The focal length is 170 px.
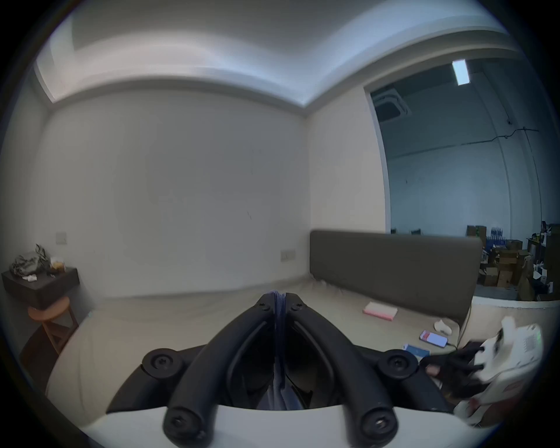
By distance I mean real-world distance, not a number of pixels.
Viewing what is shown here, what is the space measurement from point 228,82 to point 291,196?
4.273 feet

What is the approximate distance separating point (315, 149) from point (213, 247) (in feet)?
4.614

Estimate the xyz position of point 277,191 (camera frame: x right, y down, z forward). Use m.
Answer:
(-0.027, -0.310, 1.541)

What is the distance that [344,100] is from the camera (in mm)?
1232

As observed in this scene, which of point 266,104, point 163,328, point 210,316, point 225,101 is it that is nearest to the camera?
point 163,328

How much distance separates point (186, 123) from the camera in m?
1.096

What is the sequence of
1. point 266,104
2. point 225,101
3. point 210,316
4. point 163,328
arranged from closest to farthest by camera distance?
point 163,328
point 210,316
point 225,101
point 266,104

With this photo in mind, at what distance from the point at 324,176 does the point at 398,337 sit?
146.0cm

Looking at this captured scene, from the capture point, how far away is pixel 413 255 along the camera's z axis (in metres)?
0.792

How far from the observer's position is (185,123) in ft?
3.589

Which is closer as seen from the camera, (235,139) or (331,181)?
(235,139)

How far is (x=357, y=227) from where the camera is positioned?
1.258 m

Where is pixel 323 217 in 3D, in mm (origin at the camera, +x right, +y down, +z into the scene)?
(421, -72, 1602)

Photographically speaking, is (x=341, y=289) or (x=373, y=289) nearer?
(x=373, y=289)

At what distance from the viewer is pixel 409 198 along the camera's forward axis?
163.25 inches

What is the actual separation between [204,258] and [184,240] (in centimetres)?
21.3

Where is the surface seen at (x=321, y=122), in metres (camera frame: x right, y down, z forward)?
(0.445, -1.100, 1.530)

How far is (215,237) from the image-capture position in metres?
1.260

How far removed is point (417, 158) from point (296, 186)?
4.827m

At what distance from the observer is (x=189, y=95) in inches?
42.25

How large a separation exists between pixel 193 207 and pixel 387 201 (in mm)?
1470

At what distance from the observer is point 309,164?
1.741m
